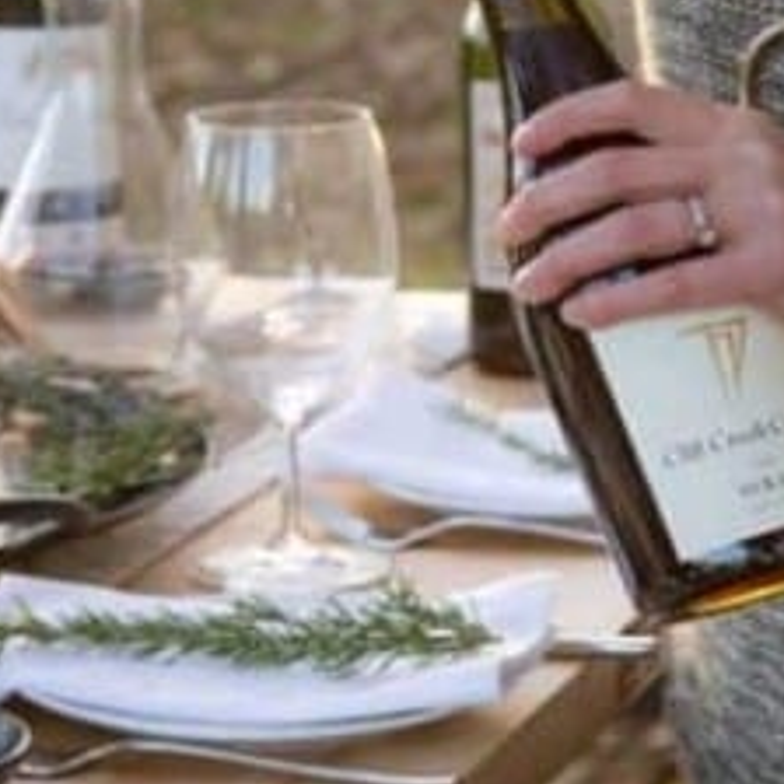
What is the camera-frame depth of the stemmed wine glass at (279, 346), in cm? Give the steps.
Edges: (288, 100), (313, 597)
Actual size parallel to the image plane ≈ 24.7 cm
Size in pixels = sqrt((313 - 288)^2 + (597 - 100)^2) = 498 px
Focal length ≈ 3980 px
Distance from the camera = focal length * actual size / size in pixels = 3980 * 24.7 / 498 = 197.4 cm
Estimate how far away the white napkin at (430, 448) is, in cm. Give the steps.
Edges: (304, 440), (592, 520)
Actual size parallel to the image plane ≈ 16.7 cm
Size in pixels = sqrt((592 - 304)^2 + (520 - 440)^2) = 299 px
Distance from the camera = focal length * actual size / size in pixels = 3980 * 16.7 / 299 = 222.3 cm
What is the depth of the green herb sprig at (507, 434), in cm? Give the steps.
Edges: (447, 398), (576, 465)
Actual size parallel to the image plane ≈ 8.2 cm
Size in pixels = sqrt((576 - 447)^2 + (465 - 398)^2) = 145 px
Distance from the camera = focal length * actual size / size in pixels = 3980 * 8.2 / 145 = 225.1 cm
